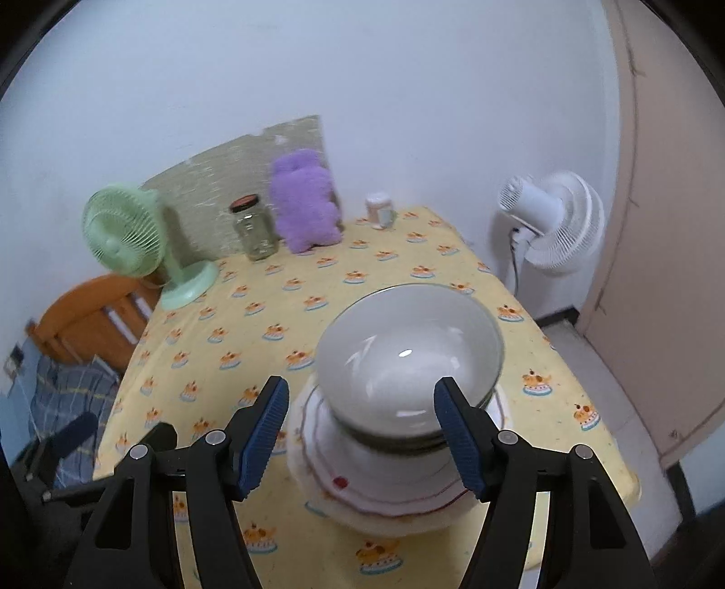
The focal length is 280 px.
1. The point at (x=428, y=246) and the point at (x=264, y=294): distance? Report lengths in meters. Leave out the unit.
0.321
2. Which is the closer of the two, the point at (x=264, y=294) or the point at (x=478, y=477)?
point at (x=478, y=477)
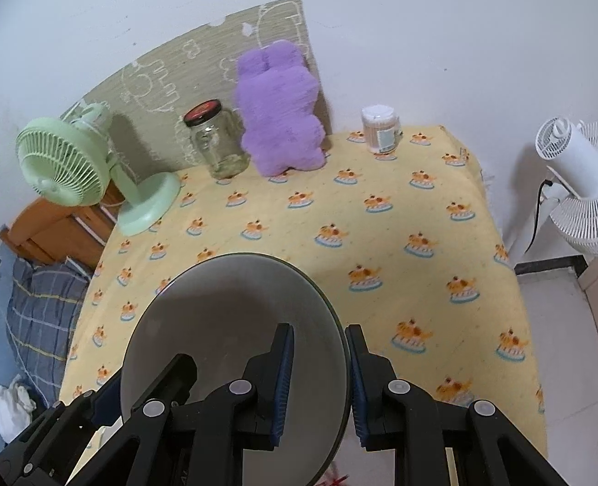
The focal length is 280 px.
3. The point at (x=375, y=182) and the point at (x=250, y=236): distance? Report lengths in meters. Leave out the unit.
0.201
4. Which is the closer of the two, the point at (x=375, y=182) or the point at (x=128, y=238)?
point at (x=375, y=182)
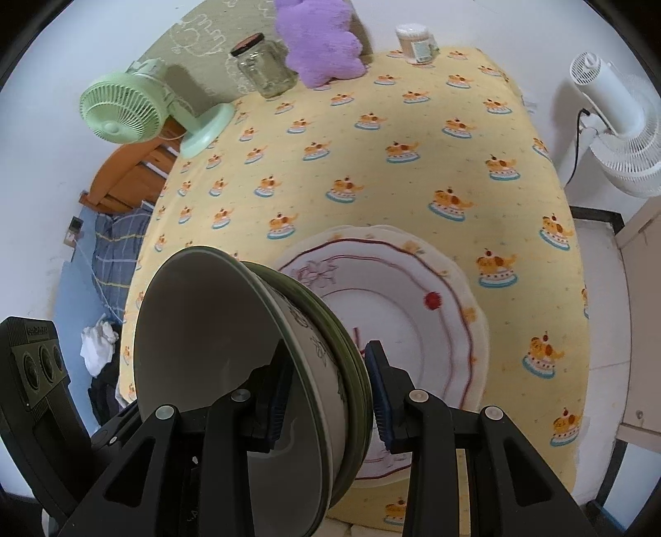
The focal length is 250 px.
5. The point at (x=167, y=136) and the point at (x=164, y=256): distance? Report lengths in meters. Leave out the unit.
0.452
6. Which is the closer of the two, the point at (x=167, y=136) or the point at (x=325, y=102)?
point at (x=325, y=102)
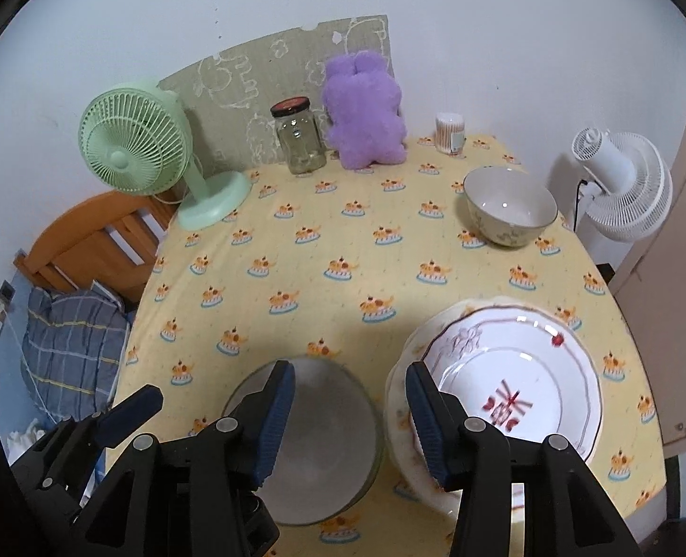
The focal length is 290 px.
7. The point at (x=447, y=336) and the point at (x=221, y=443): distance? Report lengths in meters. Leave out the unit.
0.209
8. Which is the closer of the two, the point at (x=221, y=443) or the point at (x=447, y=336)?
point at (x=221, y=443)
